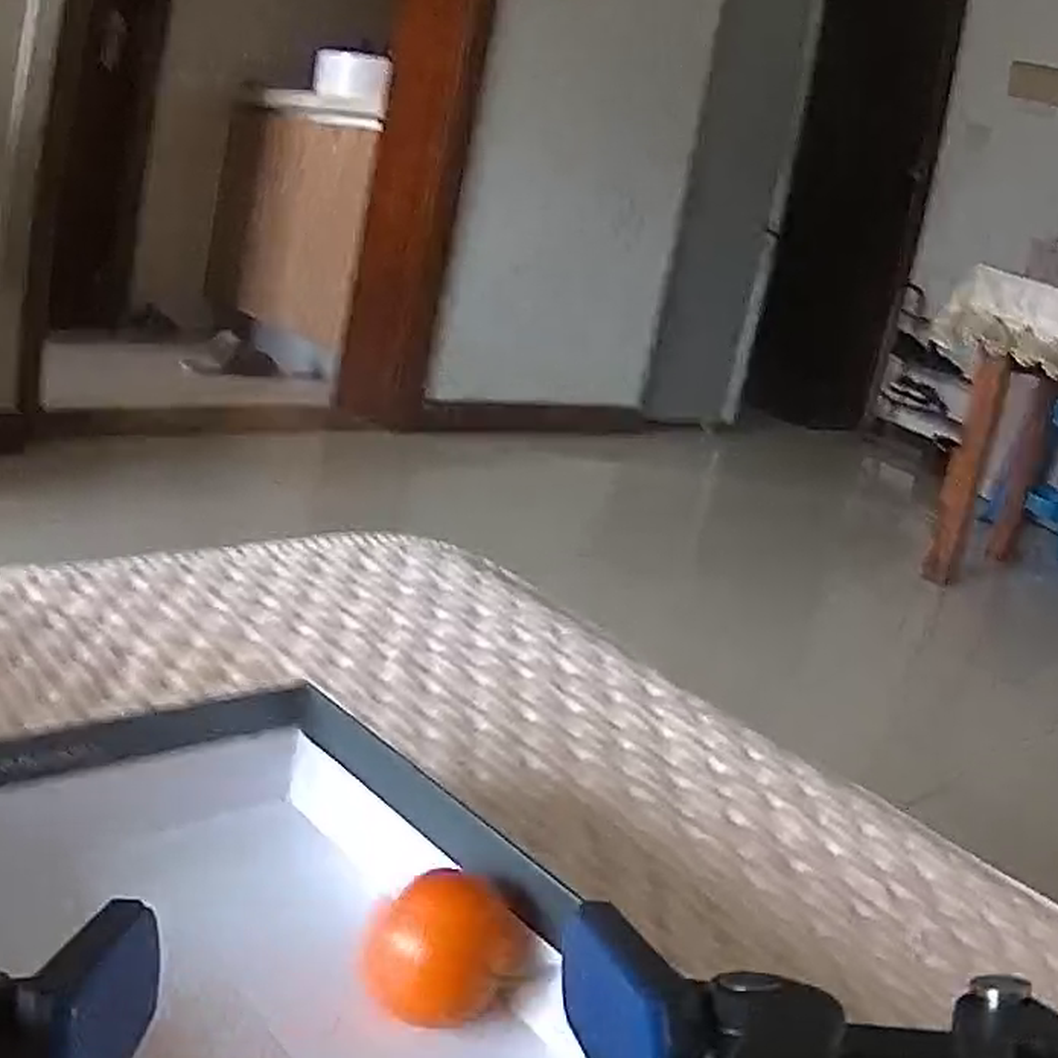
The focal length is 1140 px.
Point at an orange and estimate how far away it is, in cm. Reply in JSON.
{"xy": [445, 940], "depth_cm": 26.7}
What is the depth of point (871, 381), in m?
3.880
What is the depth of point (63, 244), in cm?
314.8
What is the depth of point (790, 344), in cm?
387.8
